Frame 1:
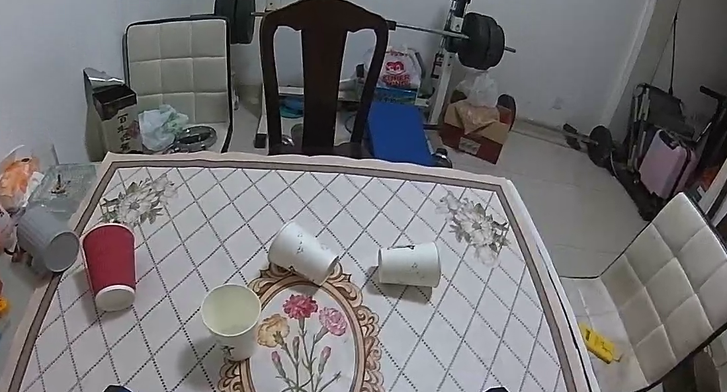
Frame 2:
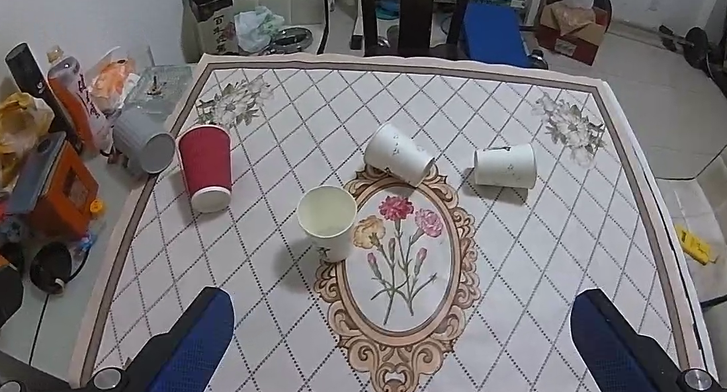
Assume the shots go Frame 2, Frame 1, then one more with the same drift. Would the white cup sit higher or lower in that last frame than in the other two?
lower

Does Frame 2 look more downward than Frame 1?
yes

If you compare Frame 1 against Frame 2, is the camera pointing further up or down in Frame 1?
up

